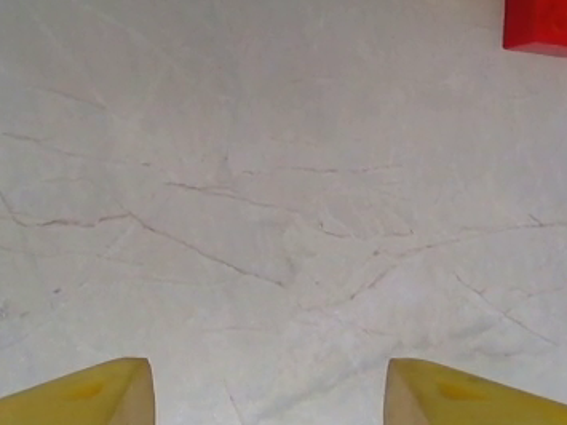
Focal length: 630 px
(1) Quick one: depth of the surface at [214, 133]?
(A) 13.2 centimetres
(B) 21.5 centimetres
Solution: B
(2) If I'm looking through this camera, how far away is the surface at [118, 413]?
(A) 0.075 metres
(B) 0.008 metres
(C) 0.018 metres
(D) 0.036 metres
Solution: A
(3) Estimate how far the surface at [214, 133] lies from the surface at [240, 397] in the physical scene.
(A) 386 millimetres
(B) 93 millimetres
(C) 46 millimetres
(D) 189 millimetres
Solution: B
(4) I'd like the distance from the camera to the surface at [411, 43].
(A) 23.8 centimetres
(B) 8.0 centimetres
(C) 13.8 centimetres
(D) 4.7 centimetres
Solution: A
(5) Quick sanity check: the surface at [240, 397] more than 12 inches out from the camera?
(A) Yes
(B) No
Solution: B
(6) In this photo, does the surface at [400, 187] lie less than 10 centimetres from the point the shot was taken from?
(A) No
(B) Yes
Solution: A
